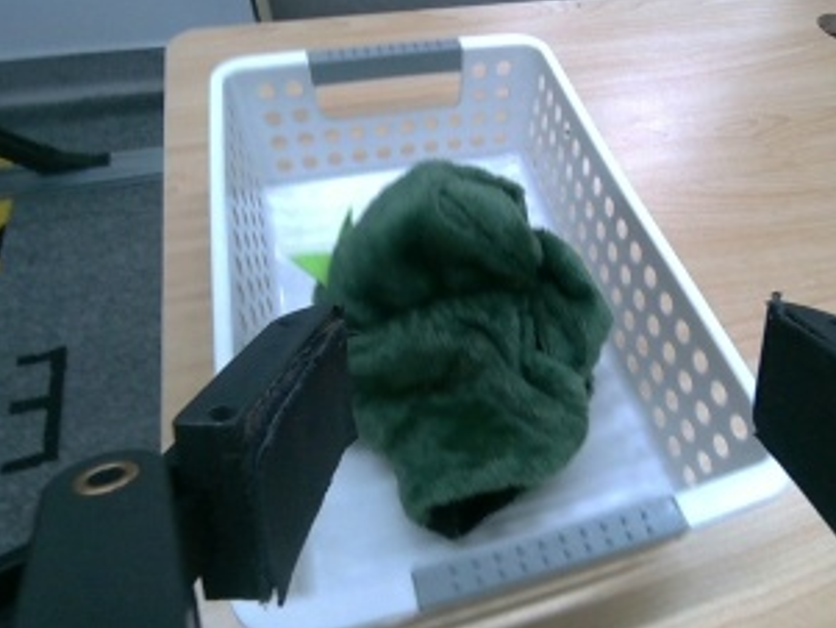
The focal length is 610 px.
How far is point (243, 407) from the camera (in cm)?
6.8
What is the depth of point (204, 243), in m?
0.32
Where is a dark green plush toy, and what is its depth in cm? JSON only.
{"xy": [476, 312], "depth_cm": 21.3}
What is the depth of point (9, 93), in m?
1.23
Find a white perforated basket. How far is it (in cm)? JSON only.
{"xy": [673, 465], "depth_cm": 25.7}
